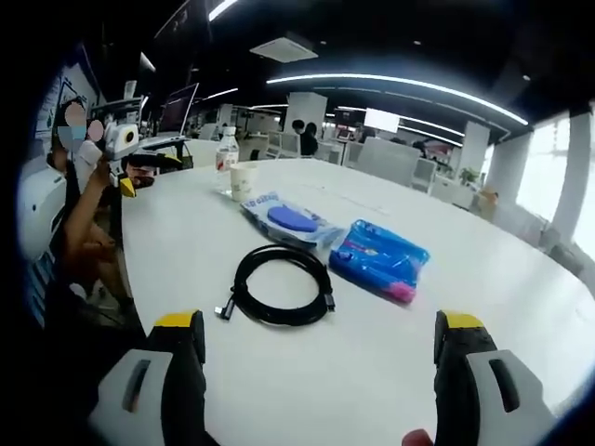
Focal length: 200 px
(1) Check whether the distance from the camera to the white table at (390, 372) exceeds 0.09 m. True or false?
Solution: true
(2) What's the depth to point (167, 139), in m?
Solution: 0.570
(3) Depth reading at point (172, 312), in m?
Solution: 0.159
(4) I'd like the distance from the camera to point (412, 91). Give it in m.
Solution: 3.522
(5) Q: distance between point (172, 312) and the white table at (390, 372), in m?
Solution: 0.236
